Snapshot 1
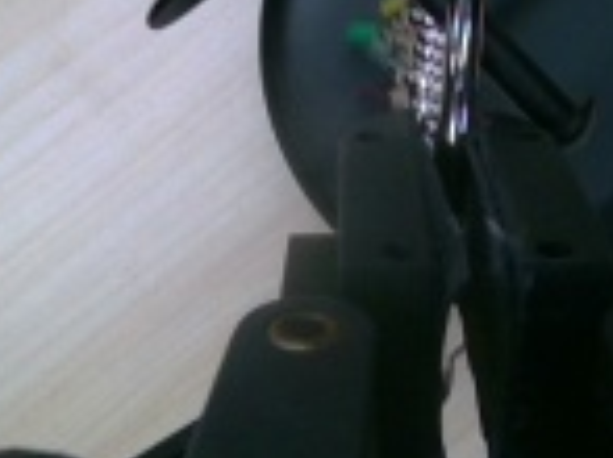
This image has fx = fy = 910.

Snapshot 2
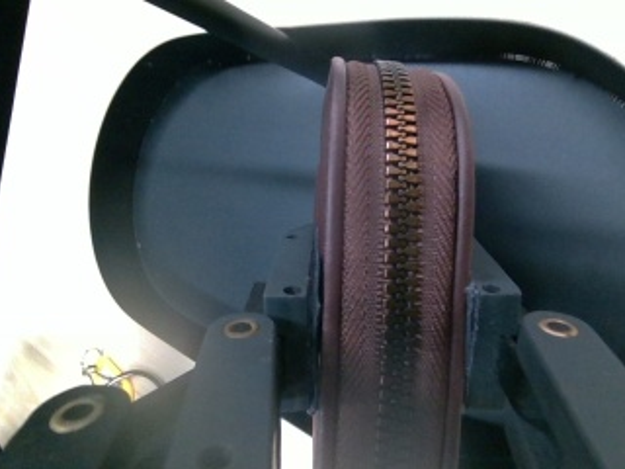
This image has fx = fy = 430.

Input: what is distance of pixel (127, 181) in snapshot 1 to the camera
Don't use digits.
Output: Twenty-nine centimetres.
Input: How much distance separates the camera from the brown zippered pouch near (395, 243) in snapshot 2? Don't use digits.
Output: Eight centimetres.
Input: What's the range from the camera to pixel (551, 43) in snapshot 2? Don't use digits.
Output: Twelve centimetres.
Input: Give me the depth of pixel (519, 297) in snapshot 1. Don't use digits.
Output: Eight centimetres.
